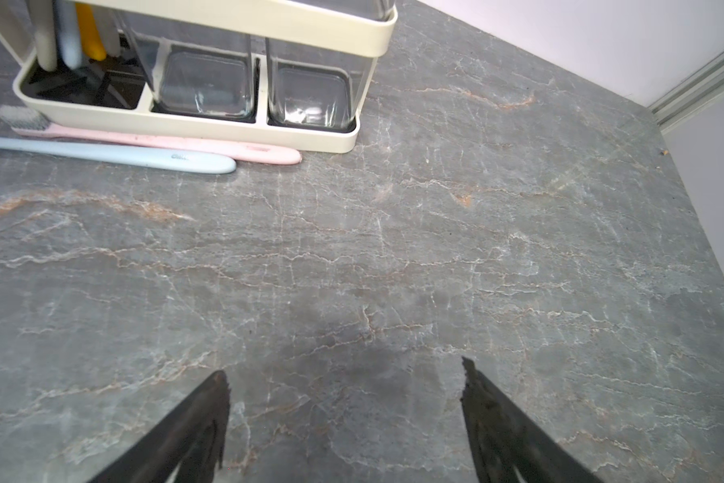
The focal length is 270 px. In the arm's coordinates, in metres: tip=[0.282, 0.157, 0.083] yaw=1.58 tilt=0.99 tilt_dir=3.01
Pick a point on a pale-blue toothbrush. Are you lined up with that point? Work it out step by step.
Pale-blue toothbrush: at (102, 152)
Spot straight below the gripper: (319, 392)
Offset right in the image: about -0.153 m
Offset up in the image: about 0.128 m
Image right, in the arm's axes = (cos(yaw), sin(yaw)) = (cos(1.58), sin(1.58)) = (-0.009, 1.000)
Image up, in the arm's axes = (-sin(yaw), cos(yaw)) = (-1.000, -0.009)
Move = offset right * image right + offset up * image up = -0.153 * (-0.009, 1.000) + 0.128 * (-1.000, -0.009) = (-0.127, -0.154) m
Goal = tip + move = (0.282, 0.157) + (-0.127, -0.154) = (0.155, 0.003) m
Distance to move = sqrt((-0.127)^2 + (-0.154)^2) = 0.200 m
Lined up (within 0.02 m)? 0.200 >= 0.02, so no
